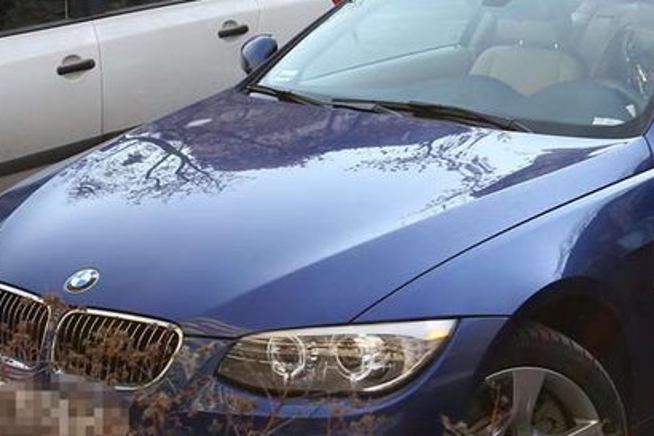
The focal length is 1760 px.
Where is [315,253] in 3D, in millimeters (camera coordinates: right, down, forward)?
(-27, 81, 4073)

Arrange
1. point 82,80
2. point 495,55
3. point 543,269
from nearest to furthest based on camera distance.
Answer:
point 543,269
point 495,55
point 82,80

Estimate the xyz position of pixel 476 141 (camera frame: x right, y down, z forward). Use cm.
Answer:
(40, -21, 473)

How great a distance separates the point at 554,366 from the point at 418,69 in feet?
4.75

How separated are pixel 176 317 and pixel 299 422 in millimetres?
390

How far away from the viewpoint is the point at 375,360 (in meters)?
3.86

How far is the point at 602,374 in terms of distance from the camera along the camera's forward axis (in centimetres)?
426

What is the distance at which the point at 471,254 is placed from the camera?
4.09 m

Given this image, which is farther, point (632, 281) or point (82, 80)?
point (82, 80)

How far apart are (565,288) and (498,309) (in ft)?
0.84

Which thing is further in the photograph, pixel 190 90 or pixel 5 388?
pixel 190 90

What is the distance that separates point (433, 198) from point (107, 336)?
36.0 inches

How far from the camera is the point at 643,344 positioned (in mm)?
4483

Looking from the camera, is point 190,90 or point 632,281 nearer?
point 632,281

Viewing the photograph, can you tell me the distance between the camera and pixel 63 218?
4515 mm

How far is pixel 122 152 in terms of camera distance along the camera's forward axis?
16.6 ft

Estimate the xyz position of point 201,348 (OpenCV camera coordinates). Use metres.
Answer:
(-0.27, 0.29, 3.89)

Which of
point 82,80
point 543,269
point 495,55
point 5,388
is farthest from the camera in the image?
point 82,80

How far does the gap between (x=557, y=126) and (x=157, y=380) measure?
1.50 m

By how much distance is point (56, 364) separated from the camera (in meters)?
3.78

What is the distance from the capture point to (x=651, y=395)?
456cm

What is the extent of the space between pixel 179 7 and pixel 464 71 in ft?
8.69

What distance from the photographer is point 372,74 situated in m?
5.37
